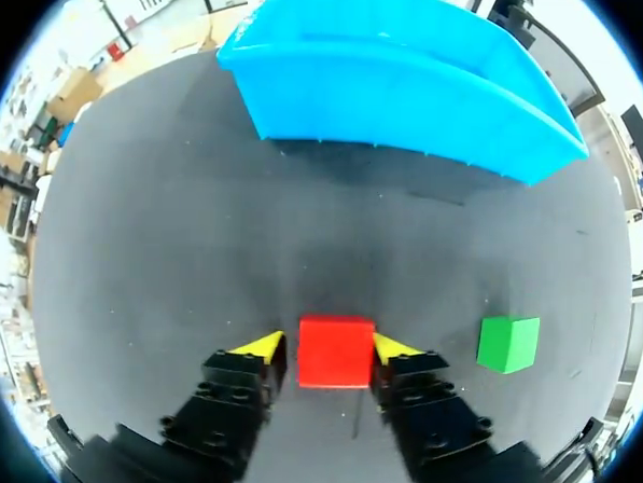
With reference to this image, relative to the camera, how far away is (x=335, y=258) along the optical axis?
0.116 m

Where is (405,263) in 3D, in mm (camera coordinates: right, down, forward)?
(45, 12, 116)

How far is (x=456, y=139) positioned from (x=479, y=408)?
6.98 inches

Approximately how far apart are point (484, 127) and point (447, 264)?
8.2 cm

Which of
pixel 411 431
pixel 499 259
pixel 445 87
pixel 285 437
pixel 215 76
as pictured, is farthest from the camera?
pixel 215 76

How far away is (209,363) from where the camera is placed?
0.071 metres

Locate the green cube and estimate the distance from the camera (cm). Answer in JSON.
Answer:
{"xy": [507, 344], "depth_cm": 8.1}

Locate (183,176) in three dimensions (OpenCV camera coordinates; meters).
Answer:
(-0.091, -0.043, 0.125)

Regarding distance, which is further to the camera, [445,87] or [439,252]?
[439,252]

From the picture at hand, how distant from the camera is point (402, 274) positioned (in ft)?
0.376

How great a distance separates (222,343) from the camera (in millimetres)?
106

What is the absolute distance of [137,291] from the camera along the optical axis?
110mm

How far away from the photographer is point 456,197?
0.407 feet

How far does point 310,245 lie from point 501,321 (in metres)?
0.117

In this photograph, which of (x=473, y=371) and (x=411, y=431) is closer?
(x=411, y=431)

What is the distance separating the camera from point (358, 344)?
3.21 inches

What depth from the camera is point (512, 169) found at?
117mm

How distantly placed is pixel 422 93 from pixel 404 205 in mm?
64
